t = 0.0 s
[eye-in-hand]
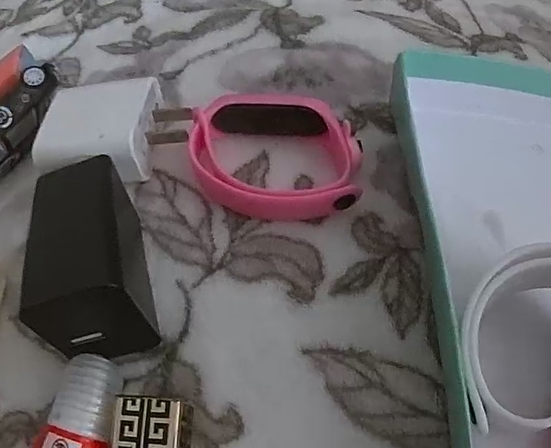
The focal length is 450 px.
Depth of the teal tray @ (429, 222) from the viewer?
0.119m

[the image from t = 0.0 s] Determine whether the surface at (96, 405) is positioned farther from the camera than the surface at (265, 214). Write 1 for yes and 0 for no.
0

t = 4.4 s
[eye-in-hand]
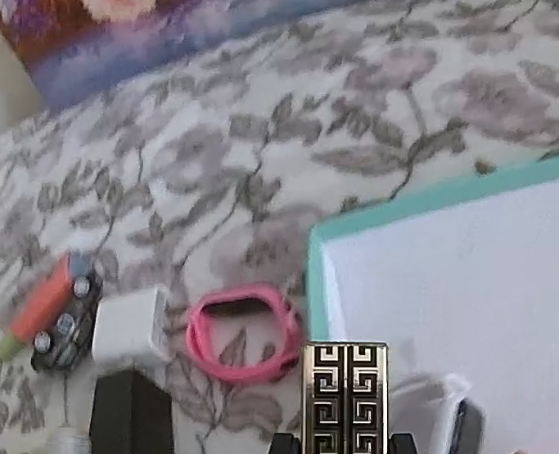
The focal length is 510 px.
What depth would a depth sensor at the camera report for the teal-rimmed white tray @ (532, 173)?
0.219m

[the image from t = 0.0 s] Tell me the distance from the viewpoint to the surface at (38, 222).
0.115m

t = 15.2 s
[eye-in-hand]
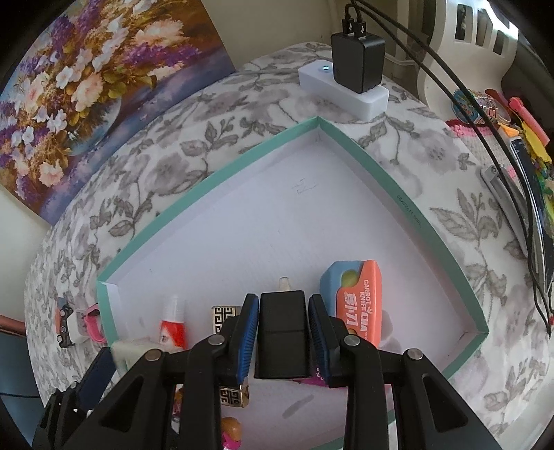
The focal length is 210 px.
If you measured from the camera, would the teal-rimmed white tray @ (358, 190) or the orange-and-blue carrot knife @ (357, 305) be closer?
the orange-and-blue carrot knife

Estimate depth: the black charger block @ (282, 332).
0.105m

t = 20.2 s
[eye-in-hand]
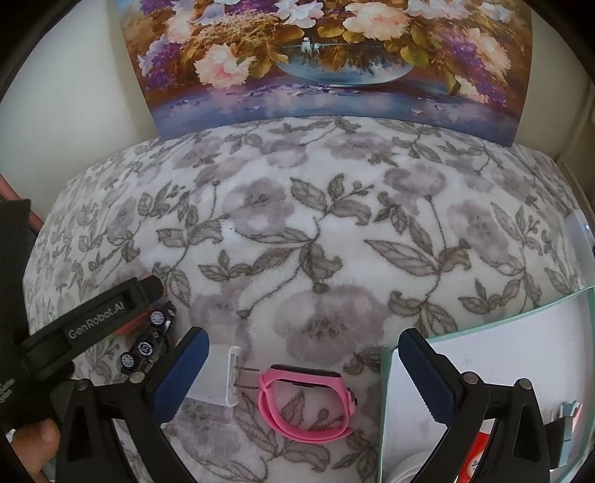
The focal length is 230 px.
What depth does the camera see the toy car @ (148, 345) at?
0.129m

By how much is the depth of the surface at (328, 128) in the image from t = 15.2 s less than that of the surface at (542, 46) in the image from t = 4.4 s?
0.144m

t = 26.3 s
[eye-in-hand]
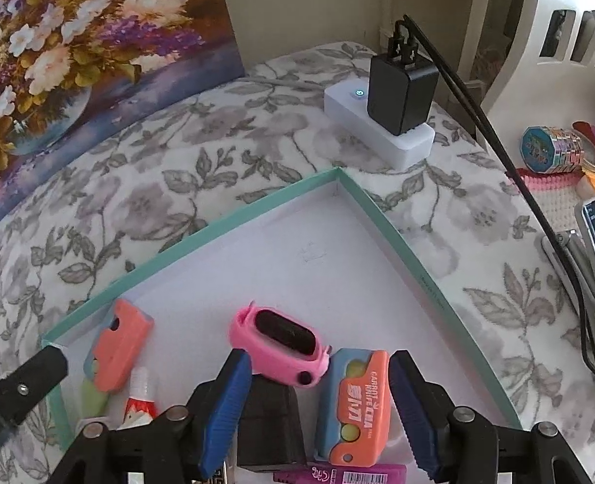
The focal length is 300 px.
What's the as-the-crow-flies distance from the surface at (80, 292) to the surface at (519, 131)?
0.487m

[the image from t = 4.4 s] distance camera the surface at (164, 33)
0.465m

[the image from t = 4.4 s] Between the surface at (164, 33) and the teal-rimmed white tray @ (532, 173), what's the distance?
0.377m

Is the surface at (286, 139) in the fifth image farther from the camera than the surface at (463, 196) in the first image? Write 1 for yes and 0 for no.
1

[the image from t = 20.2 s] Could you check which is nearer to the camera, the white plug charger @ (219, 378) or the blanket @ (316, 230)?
the white plug charger

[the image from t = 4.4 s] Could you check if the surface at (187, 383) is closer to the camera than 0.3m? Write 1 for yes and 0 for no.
1

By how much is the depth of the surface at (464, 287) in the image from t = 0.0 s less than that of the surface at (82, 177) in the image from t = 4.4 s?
0.285m

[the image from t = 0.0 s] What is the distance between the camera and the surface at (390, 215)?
0.155m

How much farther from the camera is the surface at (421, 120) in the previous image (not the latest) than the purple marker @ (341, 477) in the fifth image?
0.104m

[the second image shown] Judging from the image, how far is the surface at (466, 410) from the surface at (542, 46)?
0.273m

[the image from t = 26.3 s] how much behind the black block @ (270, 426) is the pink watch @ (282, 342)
0.025m

